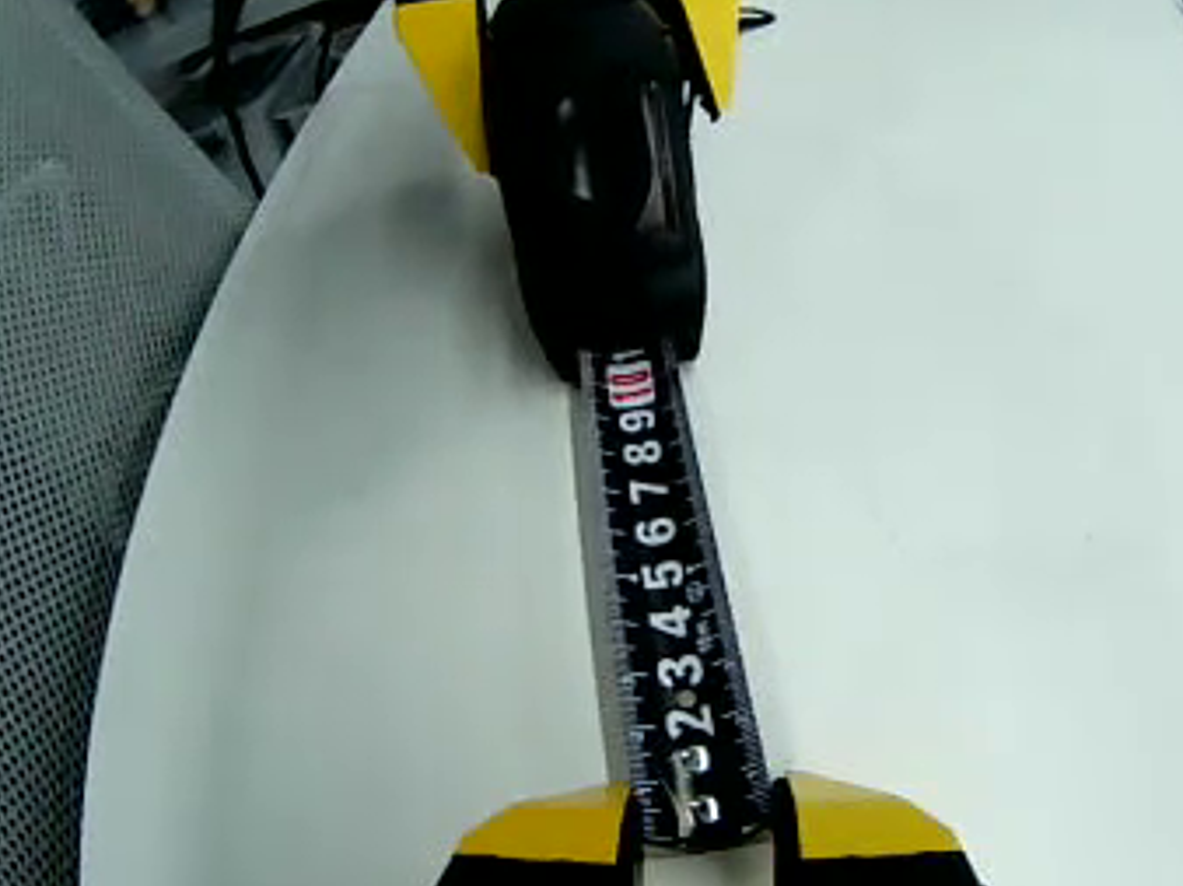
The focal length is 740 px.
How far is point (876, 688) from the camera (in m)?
0.14
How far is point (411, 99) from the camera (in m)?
0.31
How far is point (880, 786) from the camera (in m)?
0.12
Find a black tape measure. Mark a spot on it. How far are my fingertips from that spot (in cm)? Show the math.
Where the fingertips would meet: pixel (706, 776), depth ~ 12.5 cm
Black tape measure: pixel (677, 660), depth ~ 12.7 cm
Forward = object depth - fingertip depth = 12.7 - 12.5 = 0.2 cm
Right of the fingertips ~ -0.5 cm
Down from the fingertips ~ -2.2 cm
Straight-line distance = sqrt(forward**2 + right**2 + down**2) = sqrt(0.2**2 + (-0.5)**2 + (-2.2)**2) = 2.3 cm
